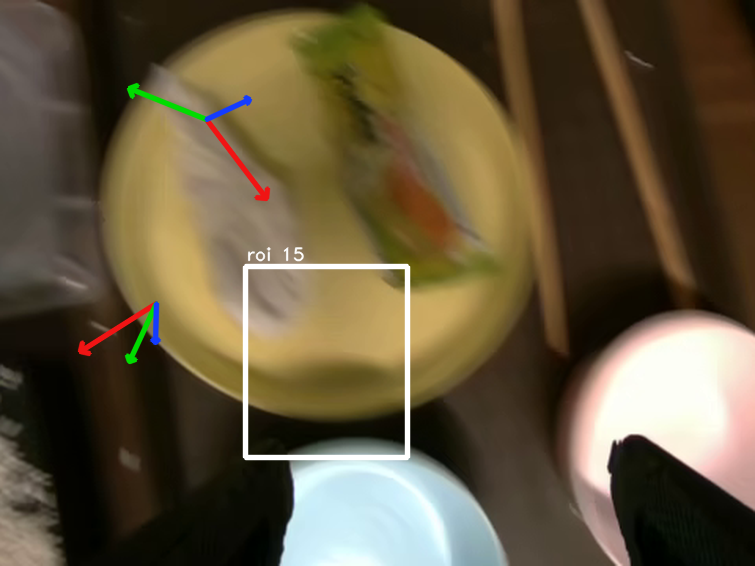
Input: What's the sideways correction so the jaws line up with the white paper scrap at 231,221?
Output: Measured left/right from the fingertips, the white paper scrap at 231,221 sits 9.1 cm to the left.
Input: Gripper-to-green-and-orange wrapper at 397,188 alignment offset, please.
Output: Pointing the fingers straight at the green-and-orange wrapper at 397,188 calls for a shift of 2.4 cm to the left and 0.6 cm up.
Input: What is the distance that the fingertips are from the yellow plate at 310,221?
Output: The Euclidean distance from the gripper fingertips to the yellow plate at 310,221 is 17.1 cm.
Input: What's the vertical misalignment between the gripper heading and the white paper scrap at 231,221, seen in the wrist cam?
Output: In the end effector frame, the vertical misalignment between the approach axis and the white paper scrap at 231,221 is 0.1 cm up.
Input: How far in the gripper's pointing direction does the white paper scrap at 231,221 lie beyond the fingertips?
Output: The gripper's remaining advance to be level with the white paper scrap at 231,221 is 13.4 cm.
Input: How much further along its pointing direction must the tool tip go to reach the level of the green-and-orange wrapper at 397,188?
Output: Ignoring sideways offset, the green-and-orange wrapper at 397,188 is ahead of the fingertips along the approach axis by 16.9 cm.
